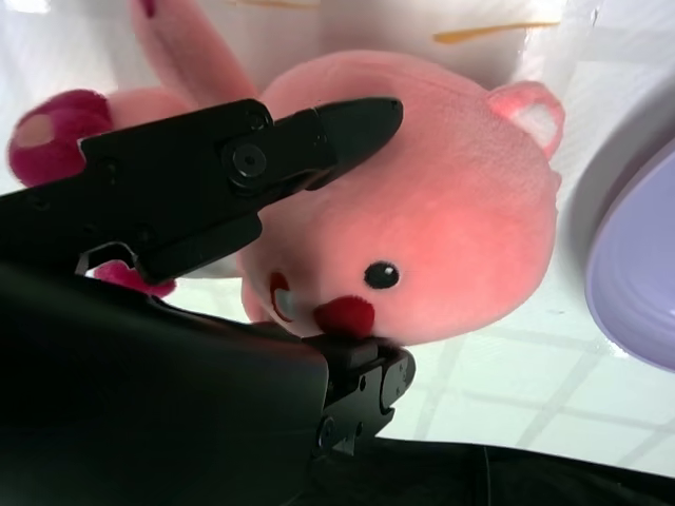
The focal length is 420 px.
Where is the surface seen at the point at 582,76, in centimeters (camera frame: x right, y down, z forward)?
(9.8, -7.3, 16.6)

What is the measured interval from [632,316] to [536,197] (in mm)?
151

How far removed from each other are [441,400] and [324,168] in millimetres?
333

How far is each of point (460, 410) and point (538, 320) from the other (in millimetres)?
148

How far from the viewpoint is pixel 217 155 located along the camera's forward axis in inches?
3.00

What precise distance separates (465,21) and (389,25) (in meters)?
0.030

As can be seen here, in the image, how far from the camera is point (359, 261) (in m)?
0.122

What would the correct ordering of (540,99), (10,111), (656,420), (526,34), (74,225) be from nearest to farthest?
(74,225) → (540,99) → (526,34) → (10,111) → (656,420)

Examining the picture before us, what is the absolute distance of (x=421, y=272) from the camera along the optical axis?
12.3 cm

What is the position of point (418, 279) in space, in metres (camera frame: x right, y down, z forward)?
(0.023, 0.007, 0.124)

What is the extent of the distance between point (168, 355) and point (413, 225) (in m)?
0.080

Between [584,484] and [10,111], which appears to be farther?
[584,484]

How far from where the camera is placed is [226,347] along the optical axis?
0.068 m

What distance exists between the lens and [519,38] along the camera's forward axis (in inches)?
6.36

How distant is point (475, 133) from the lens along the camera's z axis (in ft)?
0.386

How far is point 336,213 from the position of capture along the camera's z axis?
0.118m

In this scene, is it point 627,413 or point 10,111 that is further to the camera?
point 627,413

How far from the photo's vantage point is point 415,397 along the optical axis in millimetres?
378

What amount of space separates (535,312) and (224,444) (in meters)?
0.246

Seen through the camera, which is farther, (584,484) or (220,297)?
(584,484)

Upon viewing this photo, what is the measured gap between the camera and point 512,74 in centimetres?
17.1

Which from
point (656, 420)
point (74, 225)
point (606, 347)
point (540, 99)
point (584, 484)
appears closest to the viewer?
point (74, 225)

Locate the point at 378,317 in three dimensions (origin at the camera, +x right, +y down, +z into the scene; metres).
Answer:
(0.012, 0.019, 0.130)
